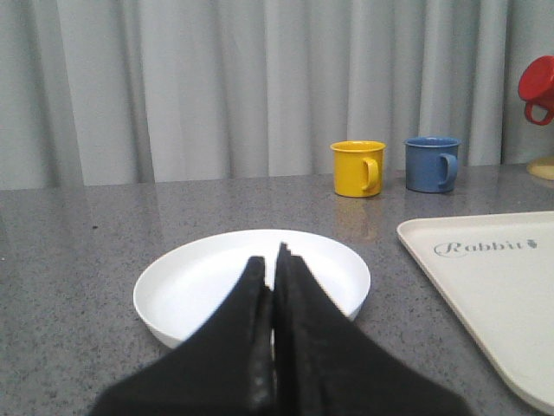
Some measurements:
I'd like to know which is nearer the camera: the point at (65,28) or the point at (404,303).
The point at (404,303)
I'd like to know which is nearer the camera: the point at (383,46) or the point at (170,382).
The point at (170,382)
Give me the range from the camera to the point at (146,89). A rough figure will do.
0.72 meters
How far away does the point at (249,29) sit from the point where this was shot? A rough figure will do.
0.72 meters
